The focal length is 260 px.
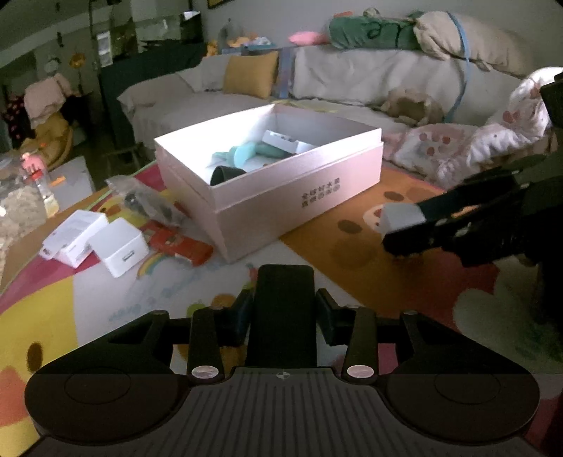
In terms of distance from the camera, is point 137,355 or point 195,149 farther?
point 195,149

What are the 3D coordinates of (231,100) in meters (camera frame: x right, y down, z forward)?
(-0.269, -0.694, 1.240)

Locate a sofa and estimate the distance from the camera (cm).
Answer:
(352, 88), 95.6 cm

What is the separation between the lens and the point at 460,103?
660 millimetres

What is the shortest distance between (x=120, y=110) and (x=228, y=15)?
1144 millimetres

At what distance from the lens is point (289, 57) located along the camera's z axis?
1.10 meters

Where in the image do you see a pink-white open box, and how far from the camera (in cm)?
(274, 197), 20.2 cm

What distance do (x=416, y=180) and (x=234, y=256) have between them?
0.792 ft

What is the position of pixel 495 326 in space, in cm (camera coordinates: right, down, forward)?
(15.1, 6.7, 13.2)

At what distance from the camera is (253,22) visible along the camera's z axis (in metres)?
1.41

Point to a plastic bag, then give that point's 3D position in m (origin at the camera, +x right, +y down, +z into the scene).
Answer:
(148, 202), at (-0.133, -0.030, 0.237)

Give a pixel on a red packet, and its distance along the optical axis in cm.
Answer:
[179,244], 21.6 cm

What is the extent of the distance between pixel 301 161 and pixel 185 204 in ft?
0.42

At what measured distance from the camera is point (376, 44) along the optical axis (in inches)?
30.03

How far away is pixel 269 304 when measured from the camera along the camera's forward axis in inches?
5.03

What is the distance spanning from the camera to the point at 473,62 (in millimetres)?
560

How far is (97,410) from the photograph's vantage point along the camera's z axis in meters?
0.04

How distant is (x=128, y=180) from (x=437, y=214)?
1.045 feet

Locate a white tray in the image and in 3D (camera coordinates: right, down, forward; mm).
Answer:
(282, 141), at (-1, -122, 338)

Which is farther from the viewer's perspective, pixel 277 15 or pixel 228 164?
pixel 277 15

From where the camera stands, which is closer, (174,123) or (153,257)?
(153,257)

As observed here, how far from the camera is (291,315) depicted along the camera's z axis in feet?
0.40
